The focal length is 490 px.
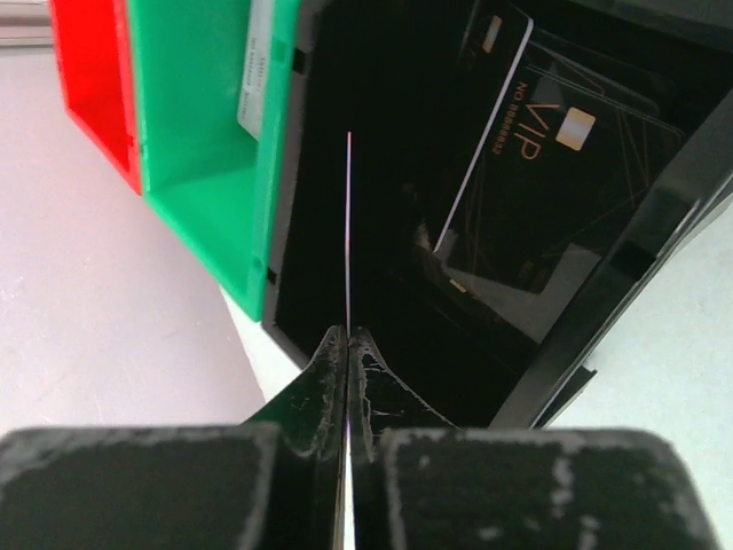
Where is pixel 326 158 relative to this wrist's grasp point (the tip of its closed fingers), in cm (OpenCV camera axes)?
(-0.9, -5.9, 2.4)

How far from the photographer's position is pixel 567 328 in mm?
115

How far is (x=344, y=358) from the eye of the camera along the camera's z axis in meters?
0.114

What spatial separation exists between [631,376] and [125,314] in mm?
390

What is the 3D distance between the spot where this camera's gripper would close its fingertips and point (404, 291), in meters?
0.085

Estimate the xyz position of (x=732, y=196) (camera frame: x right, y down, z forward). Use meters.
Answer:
(0.110, -0.024, 0.150)

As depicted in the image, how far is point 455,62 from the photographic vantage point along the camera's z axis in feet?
0.569

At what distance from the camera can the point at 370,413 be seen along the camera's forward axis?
8.1 cm

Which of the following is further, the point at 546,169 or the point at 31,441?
the point at 546,169

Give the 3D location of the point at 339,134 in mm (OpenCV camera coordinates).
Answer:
(-9, -48, 170)

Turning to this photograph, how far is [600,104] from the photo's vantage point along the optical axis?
14.5cm

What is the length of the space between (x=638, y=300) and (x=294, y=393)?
5.67 inches

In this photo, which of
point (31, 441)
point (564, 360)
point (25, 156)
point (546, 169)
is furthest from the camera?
point (25, 156)

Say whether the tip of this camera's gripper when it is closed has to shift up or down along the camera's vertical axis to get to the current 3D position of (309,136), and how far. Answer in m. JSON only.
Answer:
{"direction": "up", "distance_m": 0.064}

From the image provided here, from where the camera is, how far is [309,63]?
14.5cm

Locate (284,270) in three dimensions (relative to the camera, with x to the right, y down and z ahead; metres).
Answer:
(-0.033, -0.002, 0.198)

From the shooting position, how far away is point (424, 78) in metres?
0.174

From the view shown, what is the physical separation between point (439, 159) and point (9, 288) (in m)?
0.360

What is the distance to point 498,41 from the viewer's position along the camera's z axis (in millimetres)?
160

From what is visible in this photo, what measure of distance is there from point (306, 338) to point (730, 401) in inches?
6.25

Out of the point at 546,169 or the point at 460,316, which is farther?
the point at 460,316

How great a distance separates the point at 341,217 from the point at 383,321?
5.3 cm

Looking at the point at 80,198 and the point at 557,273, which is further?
the point at 80,198

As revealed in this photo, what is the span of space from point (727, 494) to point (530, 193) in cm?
13.2

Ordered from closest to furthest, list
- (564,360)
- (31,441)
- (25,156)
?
(31,441) < (564,360) < (25,156)

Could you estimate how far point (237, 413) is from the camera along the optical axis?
0.474 m

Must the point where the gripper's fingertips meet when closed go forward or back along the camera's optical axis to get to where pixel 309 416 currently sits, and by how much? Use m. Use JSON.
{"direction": "back", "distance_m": 0.069}
